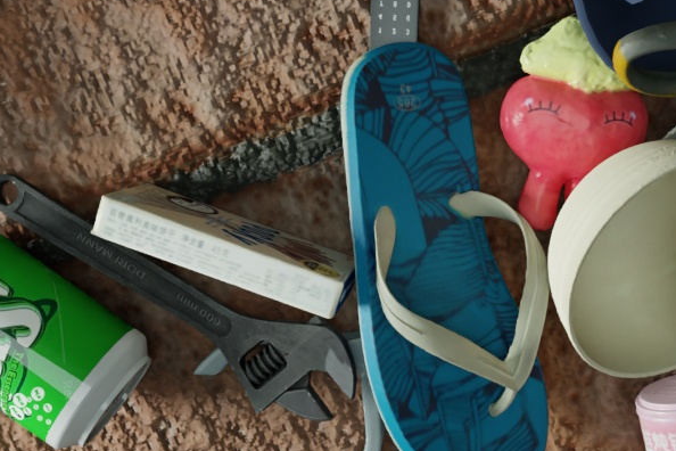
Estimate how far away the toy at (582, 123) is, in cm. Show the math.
Endpoints: (518, 210), (640, 96)
Physical size: about 10.3 cm
Size in the image = sqrt((640 - 518)^2 + (210 - 96)^2) = 167 px
Focal length: about 1040 px
Depth = focal length * physical size / size in the image = 1040 * 10.3 / 167 = 64.1 cm
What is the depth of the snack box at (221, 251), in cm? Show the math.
Endpoints: (99, 201), (348, 291)
Physical size: about 16.3 cm
Size in the image = sqrt((348 - 99)^2 + (291 - 201)^2) = 265 px
Depth = focal length * physical size / size in the image = 1040 * 16.3 / 265 = 64.0 cm
